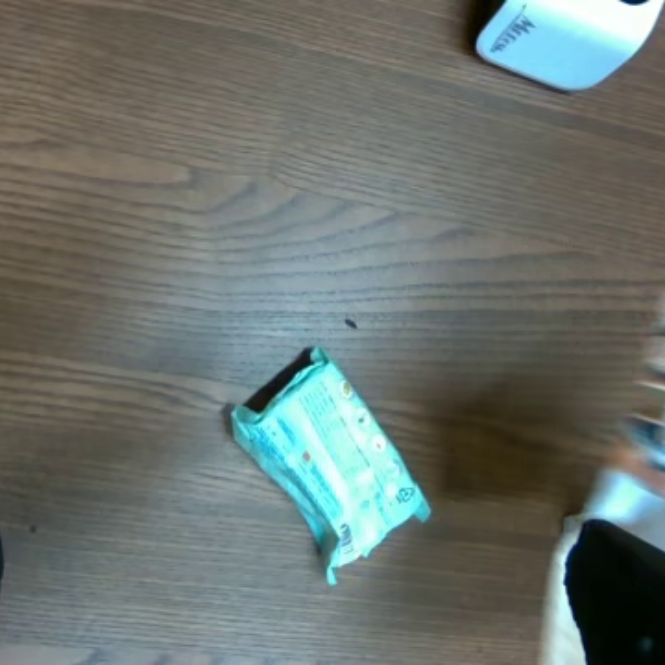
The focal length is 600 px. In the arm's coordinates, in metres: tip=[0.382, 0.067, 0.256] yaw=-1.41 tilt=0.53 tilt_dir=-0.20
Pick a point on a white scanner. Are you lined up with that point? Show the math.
White scanner: pixel (562, 43)
Where the gripper would land: (187, 407)
Offset right in the image ≈ 0.217 m
Offset up in the image ≈ 0.220 m
Image right, in the arm's axes = (cos(yaw), sin(yaw)) = (cos(-1.41), sin(-1.41)) = (0.160, -0.987)
Image up, in the arm's axes = (-sin(yaw), cos(yaw)) = (0.987, 0.160)
Move = offset right × image right + offset up × image up = 0.217 × (0.160, -0.987) + 0.220 × (0.987, 0.160) = (0.252, -0.179) m
Target = tip + move = (0.382, 0.067) + (0.252, -0.179) = (0.634, -0.112) m
Length of the move = √(0.252² + (-0.179)²) = 0.309 m
Lined up (within 0.02 m)? 0.309 ≥ 0.02, so no
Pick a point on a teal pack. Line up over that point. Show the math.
Teal pack: pixel (316, 442)
Where the gripper would land: (187, 407)
Offset right in the image ≈ 0.071 m
Offset up in the image ≈ -0.018 m
Image right, in the arm's axes = (cos(yaw), sin(yaw)) = (cos(-1.41), sin(-1.41)) = (0.160, -0.987)
Image up, in the arm's axes = (-sin(yaw), cos(yaw)) = (0.987, 0.160)
Move = offset right × image right + offset up × image up = 0.071 × (0.160, -0.987) + (-0.018) × (0.987, 0.160) = (-0.006, -0.073) m
Target = tip + move = (0.382, 0.067) + (-0.006, -0.073) = (0.376, -0.006) m
Length of the move = √((-0.006)² + (-0.073)²) = 0.073 m
Lined up before moving (within 0.02 m)? 0.073 ≥ 0.02, so no
